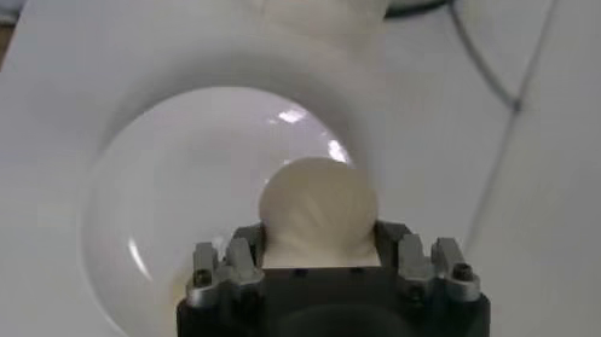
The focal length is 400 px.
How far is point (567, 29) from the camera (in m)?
0.546
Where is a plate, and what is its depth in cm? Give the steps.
Pixel: (163, 196)
Endpoints: (95, 295), (280, 98)
Span in the image = √((280 - 95)² + (295 - 98)²) = 270 px
Actual span ≈ 29.0 cm
Distance = focal length · actual span / span in the image = 400 · 29.0 / 270 = 43.0 cm
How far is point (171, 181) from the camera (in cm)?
44.5
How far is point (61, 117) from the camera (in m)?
0.416
